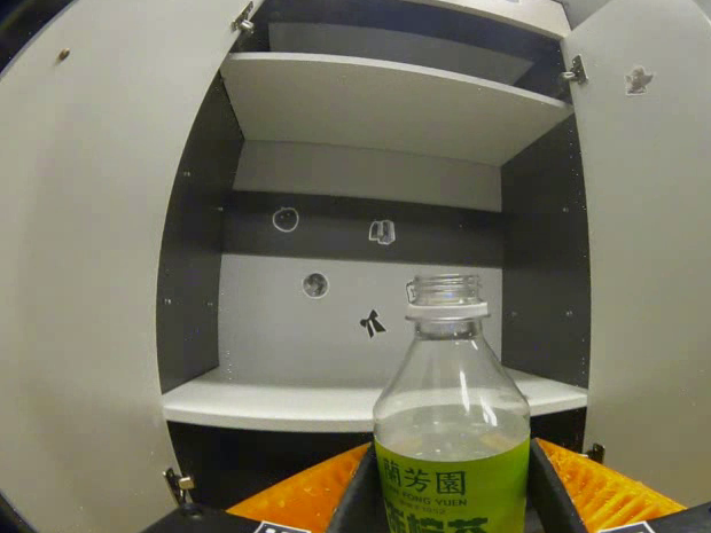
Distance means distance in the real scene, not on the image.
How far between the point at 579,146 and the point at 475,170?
0.801 ft

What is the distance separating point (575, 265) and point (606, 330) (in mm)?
109

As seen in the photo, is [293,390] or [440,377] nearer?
[440,377]

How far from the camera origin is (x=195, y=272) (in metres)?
0.428

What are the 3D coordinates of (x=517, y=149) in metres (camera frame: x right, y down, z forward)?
(0.259, -0.229, 0.542)

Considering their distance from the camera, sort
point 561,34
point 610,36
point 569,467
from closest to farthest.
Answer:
point 569,467 → point 610,36 → point 561,34

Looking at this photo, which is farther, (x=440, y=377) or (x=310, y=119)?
(x=310, y=119)

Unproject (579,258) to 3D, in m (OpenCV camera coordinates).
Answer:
(0.266, -0.014, 0.380)

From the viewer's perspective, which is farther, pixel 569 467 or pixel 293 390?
pixel 293 390

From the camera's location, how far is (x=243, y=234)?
1.884 ft

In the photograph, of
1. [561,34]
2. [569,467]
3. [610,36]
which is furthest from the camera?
[561,34]

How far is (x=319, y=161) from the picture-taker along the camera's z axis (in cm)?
59.4

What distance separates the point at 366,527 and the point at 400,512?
1.5cm

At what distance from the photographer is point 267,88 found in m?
0.426

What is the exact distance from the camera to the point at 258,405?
351 mm

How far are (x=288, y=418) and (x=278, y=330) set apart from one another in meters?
0.270

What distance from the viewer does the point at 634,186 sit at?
0.936 feet

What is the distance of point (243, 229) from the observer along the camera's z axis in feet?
1.886

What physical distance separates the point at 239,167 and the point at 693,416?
70.8cm

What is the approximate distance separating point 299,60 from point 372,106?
0.137m

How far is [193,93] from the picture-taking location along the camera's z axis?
0.301 m

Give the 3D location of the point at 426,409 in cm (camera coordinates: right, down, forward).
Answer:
(2.1, 5.4, 11.2)

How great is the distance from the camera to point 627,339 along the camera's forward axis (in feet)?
0.929
